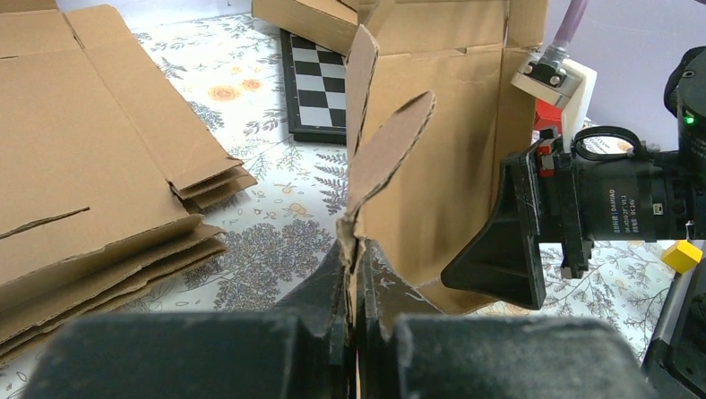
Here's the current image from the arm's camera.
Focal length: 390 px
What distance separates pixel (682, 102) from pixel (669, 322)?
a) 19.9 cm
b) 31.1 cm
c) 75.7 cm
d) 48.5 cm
b

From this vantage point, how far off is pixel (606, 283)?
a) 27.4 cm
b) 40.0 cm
b

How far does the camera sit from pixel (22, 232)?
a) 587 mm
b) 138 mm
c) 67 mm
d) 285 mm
d

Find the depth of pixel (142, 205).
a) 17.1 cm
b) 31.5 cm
b

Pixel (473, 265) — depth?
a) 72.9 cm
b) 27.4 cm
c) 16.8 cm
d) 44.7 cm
b

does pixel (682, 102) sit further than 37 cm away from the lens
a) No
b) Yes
a

